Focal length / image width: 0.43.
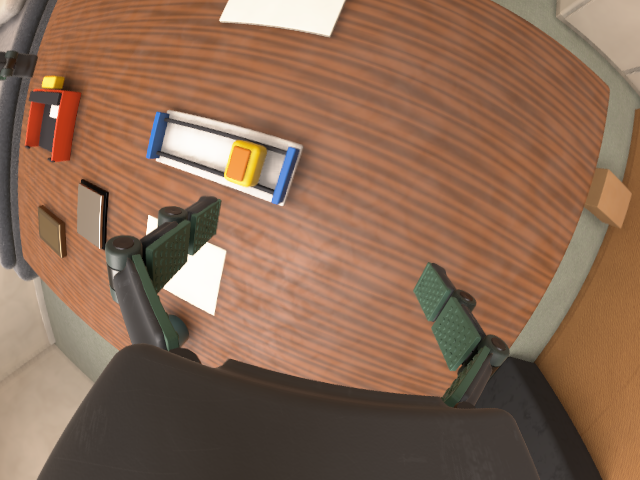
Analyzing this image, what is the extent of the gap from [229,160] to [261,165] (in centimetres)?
4.1

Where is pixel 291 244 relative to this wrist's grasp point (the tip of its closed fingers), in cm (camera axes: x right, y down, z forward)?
(-4.2, 0.1, 21.1)

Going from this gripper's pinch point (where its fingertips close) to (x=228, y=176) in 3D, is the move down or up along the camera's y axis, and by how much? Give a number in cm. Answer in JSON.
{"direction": "up", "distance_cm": 8.2}

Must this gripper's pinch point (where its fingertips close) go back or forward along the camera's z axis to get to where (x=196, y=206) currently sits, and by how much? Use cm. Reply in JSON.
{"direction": "back", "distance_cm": 3.3}

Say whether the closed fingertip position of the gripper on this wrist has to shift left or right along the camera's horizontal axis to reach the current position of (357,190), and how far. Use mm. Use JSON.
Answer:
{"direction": "right", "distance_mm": 46}

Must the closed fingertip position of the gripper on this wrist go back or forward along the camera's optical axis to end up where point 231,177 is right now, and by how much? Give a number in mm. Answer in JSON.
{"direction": "forward", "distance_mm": 138}

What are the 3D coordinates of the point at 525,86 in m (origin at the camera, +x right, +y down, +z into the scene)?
(0.289, -0.216, 0.262)

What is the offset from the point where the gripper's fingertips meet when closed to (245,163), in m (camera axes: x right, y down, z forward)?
(-0.089, -0.095, 0.131)

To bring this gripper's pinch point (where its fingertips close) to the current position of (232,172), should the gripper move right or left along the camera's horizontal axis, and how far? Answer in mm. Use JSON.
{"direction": "left", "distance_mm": 107}

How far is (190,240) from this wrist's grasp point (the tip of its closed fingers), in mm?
80

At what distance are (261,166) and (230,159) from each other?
0.042 m

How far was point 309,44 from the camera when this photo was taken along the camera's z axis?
302mm

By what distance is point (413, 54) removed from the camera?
0.930 ft

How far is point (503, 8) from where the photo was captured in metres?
0.230

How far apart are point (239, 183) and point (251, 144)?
0.163ft

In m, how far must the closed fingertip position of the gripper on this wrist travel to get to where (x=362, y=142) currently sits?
0.211

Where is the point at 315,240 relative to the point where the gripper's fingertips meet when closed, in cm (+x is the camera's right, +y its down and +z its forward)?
(-0.8, -0.4, 20.4)

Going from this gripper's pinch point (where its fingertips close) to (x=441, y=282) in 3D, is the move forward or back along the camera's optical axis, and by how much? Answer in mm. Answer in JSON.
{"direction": "back", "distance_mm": 21}

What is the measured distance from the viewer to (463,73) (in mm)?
278

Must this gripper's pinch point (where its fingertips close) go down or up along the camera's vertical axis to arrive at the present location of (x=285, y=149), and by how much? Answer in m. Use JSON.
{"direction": "up", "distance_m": 0.122}
